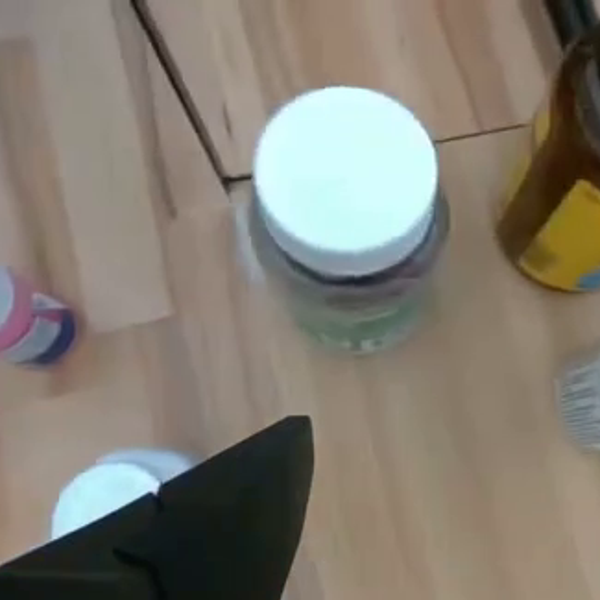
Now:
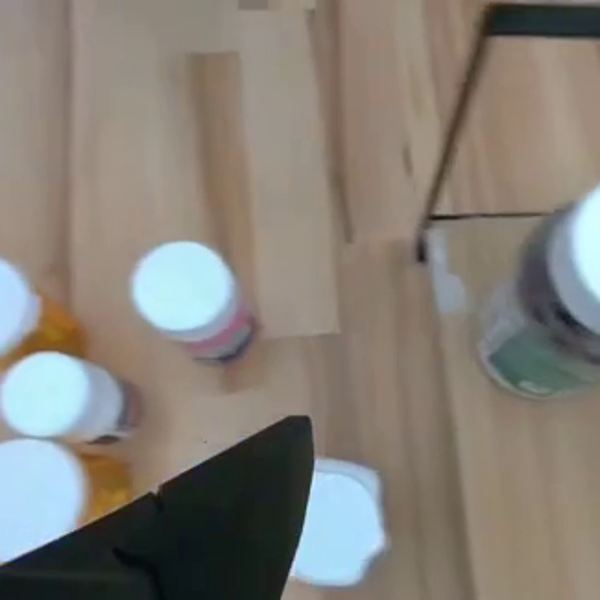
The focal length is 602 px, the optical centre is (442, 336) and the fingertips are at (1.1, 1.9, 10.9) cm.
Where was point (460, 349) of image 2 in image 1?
[274, 315]
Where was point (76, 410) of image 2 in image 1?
out of view
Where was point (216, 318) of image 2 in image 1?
out of view
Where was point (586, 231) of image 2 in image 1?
[264, 164]
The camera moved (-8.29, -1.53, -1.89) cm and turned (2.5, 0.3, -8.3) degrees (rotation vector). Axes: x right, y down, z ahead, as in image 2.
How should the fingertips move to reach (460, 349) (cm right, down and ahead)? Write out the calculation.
In image 1: (274, 315)
Lens distortion: small
Without the rotation = (274, 315) rotated by (-2.5, -0.3, 8.3) degrees = (274, 317)
Parallax in x = 274 - 460 = -186 px
Pixels from centre = 274 - 442 = -168 px
Depth = (focal length * move right - pixels from centre * move ahead) / parallax = (602 * (-8.29) - (-168) * (-1.89)) / (-186) = (-4990.58 - 317.52) / (-186) = -5308.1 / (-186) = 28.5 cm
Right of the camera = (x - centre x) * depth / focal length = (460 - 442) * 28.5 / 602 = 0.9 cm
Down from the camera = (y - centre y) * depth / focal length = (349 - 336) * 28.5 / 602 = 0.6 cm
From the fingertips = (right, down, depth) - fingertips = (0.9, 0.6, 28.5) - (1.1, 1.9, 10.9) = (-0.2, -1.3, 17.6) cm
Between the fingers? no
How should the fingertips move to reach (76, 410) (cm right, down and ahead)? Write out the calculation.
In image 1: out of view, so can't triangulate
Depth by eye: about 23.4 cm
Right of the camera: about -14.4 cm
Down from the camera: about 2.9 cm
From the fingertips = (right, down, depth) - fingertips = (-14.4, 2.9, 23.4) - (1.1, 1.9, 10.9) = (-15.5, 1.0, 12.5) cm
Between the fingers? no
